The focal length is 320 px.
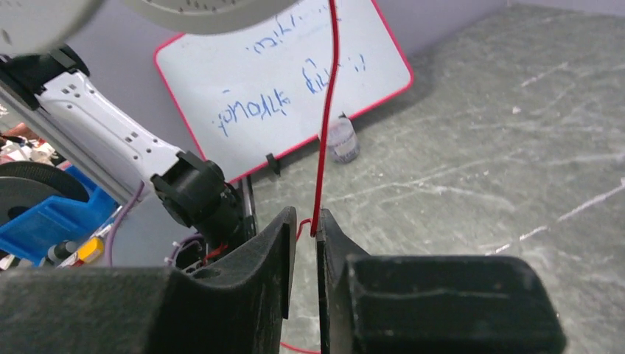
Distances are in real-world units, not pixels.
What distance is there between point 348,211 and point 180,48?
44.7 cm

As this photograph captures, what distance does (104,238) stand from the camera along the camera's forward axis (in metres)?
0.686

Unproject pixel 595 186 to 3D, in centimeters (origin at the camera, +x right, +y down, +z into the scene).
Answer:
(30.0, 1.2, 34.2)

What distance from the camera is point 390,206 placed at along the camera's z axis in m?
0.437

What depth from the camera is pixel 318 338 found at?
1.131ft

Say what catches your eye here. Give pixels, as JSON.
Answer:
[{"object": "cable", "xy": [323, 133]}]

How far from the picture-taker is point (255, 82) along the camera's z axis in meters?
0.597

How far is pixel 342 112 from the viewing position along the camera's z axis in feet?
1.922

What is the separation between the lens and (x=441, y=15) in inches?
28.62

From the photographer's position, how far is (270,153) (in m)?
0.591

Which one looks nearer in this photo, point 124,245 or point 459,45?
point 124,245

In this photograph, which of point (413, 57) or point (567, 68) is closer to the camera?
point (567, 68)

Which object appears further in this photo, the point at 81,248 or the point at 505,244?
the point at 81,248

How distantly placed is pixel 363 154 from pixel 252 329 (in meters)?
0.496

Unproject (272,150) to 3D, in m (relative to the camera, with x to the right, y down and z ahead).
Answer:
(-0.086, -0.048, 0.600)

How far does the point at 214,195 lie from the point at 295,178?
16.2cm

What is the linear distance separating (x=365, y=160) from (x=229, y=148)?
25.9 cm

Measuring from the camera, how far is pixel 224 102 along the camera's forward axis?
604 millimetres
